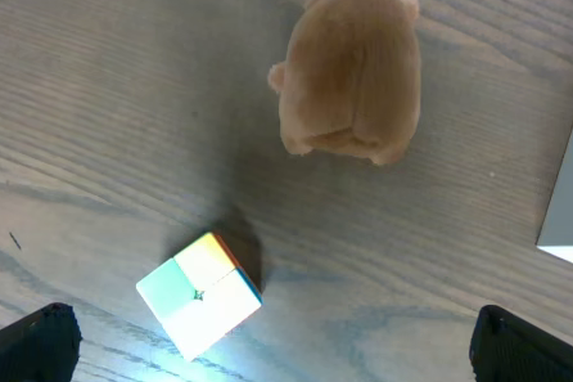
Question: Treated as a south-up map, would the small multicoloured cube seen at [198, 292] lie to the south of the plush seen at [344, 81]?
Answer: No

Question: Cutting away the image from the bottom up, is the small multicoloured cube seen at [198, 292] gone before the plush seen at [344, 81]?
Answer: Yes

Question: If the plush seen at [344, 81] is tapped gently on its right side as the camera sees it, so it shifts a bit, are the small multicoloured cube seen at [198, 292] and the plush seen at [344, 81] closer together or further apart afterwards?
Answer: Closer together

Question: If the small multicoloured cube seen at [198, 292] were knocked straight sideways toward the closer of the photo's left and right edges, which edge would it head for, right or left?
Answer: Left

